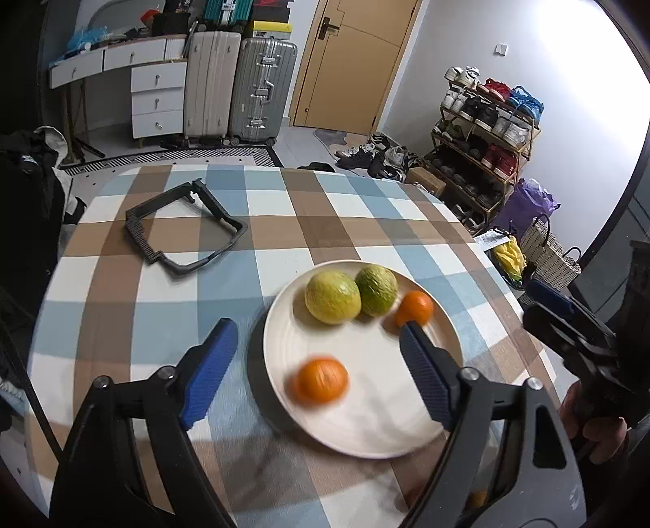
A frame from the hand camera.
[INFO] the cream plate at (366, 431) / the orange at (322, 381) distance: 6.6 centimetres
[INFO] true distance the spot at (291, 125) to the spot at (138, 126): 134.2 centimetres
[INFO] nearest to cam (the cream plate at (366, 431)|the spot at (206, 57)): the cream plate at (366, 431)
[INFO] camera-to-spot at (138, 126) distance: 109.4 centimetres
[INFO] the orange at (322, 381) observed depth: 16.1 centimetres
